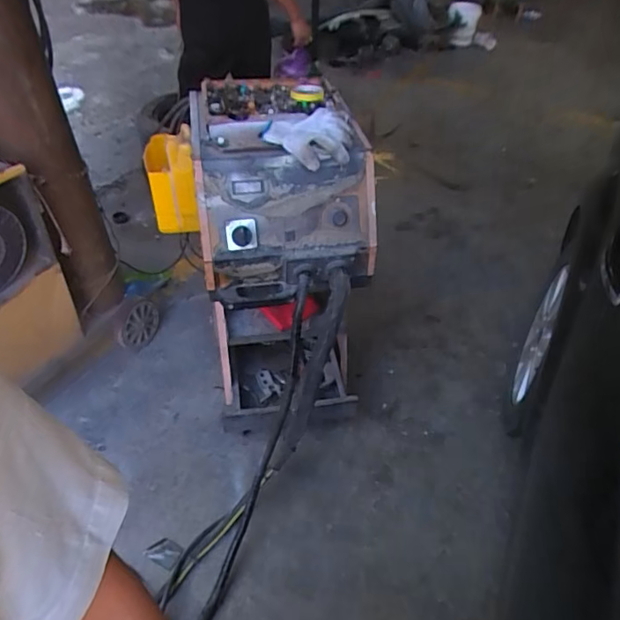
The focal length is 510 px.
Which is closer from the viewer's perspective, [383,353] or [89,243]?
[89,243]

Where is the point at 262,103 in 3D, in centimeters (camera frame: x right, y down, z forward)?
(-11.1, -47.6, 117.3)

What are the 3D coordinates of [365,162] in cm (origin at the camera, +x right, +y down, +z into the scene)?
(11.6, -31.1, 107.2)

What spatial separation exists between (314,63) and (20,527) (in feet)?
7.982

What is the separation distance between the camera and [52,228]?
133.0cm

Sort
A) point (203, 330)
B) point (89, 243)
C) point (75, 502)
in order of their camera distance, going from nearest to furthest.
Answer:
point (75, 502) < point (89, 243) < point (203, 330)

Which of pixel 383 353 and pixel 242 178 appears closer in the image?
pixel 242 178

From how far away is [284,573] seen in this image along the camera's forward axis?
1.274 meters

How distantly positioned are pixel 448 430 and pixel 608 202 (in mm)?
783

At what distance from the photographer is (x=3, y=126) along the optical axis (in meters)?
1.253

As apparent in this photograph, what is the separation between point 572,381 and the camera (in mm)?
1281

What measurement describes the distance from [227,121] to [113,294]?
81.1 centimetres

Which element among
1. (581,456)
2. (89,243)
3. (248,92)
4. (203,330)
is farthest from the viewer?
(203,330)

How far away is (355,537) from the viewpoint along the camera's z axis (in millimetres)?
1352

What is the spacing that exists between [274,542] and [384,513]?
0.310 metres

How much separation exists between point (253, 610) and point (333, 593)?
198mm

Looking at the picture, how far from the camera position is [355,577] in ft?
4.203

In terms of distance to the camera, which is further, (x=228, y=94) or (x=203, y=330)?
(x=203, y=330)

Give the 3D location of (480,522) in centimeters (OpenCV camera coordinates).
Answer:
(45.3, 56.6, 135.4)

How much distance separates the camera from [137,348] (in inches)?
67.35

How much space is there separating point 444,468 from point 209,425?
707 mm

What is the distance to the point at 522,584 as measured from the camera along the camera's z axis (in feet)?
4.017

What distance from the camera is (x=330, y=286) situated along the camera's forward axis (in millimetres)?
1095
